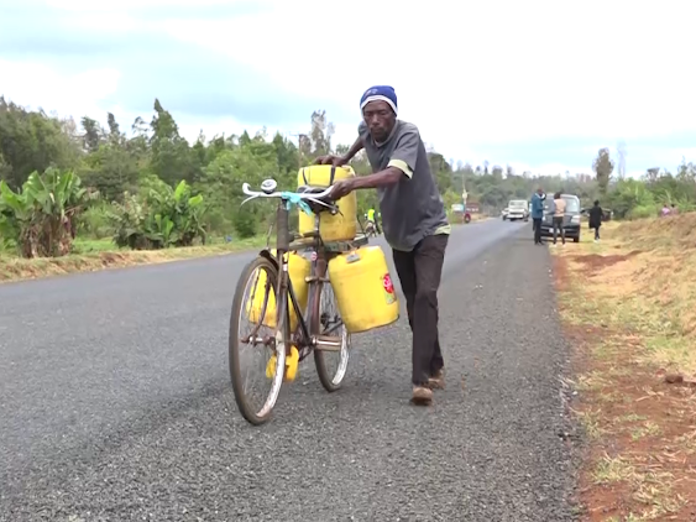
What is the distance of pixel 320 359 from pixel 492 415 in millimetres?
1135

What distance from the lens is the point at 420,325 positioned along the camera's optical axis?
4.81 metres

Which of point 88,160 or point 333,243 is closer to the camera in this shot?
point 333,243

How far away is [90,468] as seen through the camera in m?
3.56

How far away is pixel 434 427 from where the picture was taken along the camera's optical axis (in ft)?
13.9

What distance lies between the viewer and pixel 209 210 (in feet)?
103

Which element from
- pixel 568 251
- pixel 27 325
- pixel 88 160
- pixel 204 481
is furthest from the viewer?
pixel 88 160

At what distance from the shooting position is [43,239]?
18.2 metres

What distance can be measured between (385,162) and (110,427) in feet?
7.39

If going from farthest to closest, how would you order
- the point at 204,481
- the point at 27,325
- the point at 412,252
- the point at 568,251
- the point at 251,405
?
1. the point at 568,251
2. the point at 27,325
3. the point at 412,252
4. the point at 251,405
5. the point at 204,481

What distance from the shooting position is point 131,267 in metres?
17.4

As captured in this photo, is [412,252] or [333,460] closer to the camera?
[333,460]

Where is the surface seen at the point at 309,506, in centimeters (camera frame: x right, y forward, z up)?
(-16, 314, -101)

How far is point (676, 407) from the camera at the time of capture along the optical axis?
4675 mm

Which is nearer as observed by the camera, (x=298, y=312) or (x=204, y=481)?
(x=204, y=481)

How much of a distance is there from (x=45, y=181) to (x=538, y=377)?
1641 cm

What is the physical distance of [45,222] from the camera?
1814 cm

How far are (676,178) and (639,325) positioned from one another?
46.0 meters

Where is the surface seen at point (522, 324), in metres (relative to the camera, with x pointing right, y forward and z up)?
(1.83, 7.98, -0.67)

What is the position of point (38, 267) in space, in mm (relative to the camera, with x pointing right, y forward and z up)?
(-6376, 15714, -140)

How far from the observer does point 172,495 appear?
10.6ft

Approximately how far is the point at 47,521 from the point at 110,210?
2290 cm

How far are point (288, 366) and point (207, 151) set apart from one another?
62534 millimetres
